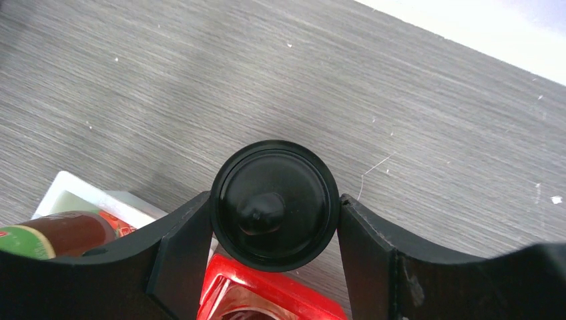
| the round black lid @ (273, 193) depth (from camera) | 0.13 meters |
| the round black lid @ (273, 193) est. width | 0.06 meters |
